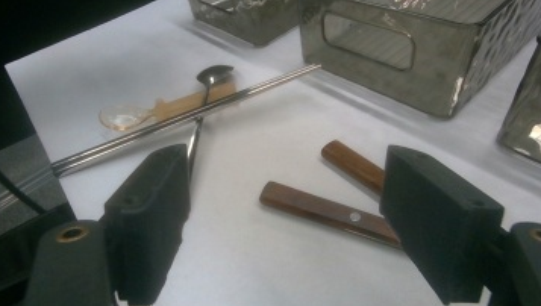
[INFO] depth order pixel (372, 161) vs pixel (278, 103) - farther: pixel (278, 103)
[INFO] pixel (390, 56) depth (from camera): 25.9 centimetres
[INFO] pixel (173, 96) to pixel (390, 56) straight line: 20.4 centimetres
[INFO] pixel (35, 29)-pixel (173, 96) closer to camera: pixel (173, 96)
[INFO] distance pixel (278, 103) to pixel (241, 49): 11.4 centimetres
[INFO] pixel (320, 100) to pixel (372, 161) straight line: 7.9 centimetres
